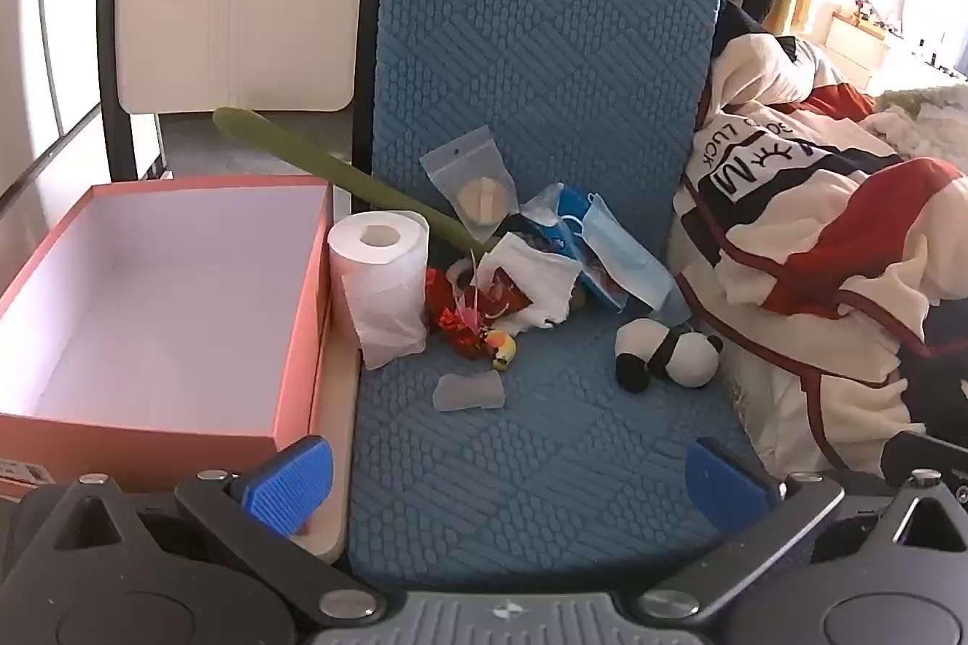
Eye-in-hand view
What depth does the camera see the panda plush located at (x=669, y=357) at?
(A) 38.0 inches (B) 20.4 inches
(B) 20.4 inches
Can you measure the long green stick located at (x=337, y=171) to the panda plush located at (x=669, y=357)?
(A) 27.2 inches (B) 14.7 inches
(B) 14.7 inches
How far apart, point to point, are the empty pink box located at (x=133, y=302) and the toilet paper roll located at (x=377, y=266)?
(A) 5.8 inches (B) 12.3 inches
(B) 12.3 inches
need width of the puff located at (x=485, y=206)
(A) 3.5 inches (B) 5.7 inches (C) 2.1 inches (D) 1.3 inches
(C) 2.1 inches
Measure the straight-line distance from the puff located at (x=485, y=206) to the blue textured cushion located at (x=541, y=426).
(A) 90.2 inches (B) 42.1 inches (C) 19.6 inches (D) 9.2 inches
(D) 9.2 inches
